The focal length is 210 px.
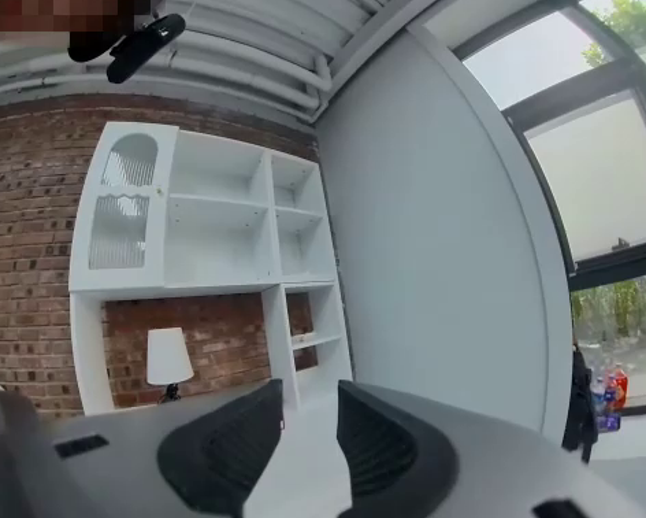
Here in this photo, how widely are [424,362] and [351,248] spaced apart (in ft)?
2.50

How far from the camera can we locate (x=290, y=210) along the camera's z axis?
927 millimetres

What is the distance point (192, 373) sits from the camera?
56.3 centimetres

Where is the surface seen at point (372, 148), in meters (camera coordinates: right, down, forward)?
(0.306, -0.673, 1.191)

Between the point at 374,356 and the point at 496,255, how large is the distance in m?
0.80

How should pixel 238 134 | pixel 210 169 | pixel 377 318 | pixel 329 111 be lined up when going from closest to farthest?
pixel 210 169, pixel 377 318, pixel 238 134, pixel 329 111

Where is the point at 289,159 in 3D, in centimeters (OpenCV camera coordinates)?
(-16.7, -51.3, 101.5)

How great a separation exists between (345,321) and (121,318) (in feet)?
3.96

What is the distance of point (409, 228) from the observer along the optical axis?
994mm

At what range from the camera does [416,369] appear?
2.928 feet

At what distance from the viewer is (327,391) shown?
2.750 ft

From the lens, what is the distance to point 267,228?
0.86m

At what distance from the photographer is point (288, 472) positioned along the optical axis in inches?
13.71

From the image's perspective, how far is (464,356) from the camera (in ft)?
2.41

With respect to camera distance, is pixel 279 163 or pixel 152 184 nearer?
pixel 152 184

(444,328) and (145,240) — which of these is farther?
(444,328)

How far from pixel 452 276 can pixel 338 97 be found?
155.0cm

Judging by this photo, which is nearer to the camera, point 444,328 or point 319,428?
point 319,428

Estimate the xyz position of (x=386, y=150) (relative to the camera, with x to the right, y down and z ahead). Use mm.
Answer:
(365, -625, 1113)

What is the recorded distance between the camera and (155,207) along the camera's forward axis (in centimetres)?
56.1

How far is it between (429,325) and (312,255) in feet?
2.20

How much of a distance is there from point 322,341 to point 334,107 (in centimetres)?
170.2

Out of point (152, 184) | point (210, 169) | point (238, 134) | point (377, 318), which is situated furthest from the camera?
point (238, 134)
